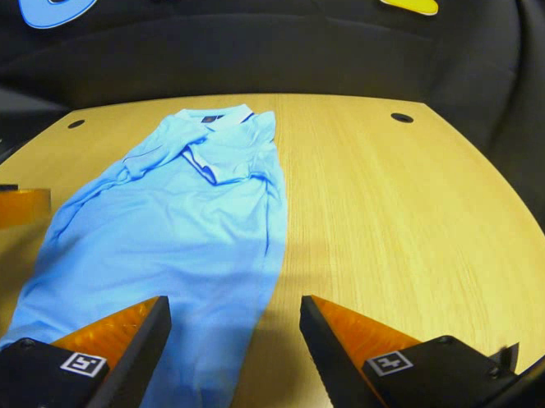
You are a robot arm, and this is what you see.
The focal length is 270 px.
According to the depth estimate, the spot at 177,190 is 342 millimeters from the camera.
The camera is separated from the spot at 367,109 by 561 millimeters.
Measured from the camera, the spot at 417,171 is 374 millimeters away.
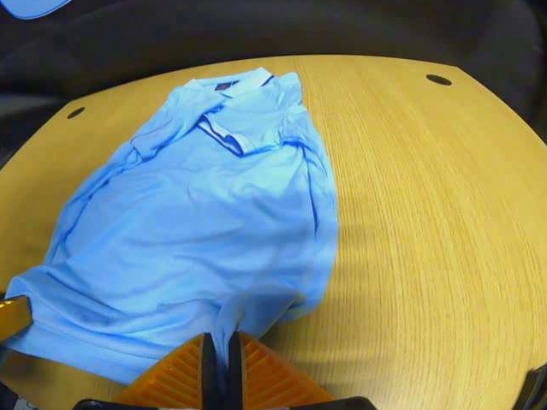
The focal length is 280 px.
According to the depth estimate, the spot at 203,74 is 532 millimeters from the camera.
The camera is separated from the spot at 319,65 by 494 millimeters.
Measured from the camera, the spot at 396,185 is 257 millimeters away.
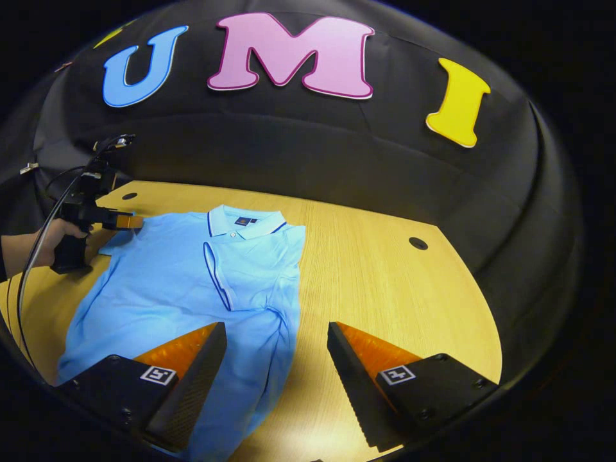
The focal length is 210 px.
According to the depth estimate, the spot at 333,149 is 451 millimeters from the camera.
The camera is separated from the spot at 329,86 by 333 millimeters.
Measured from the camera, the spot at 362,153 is 450 millimeters away.
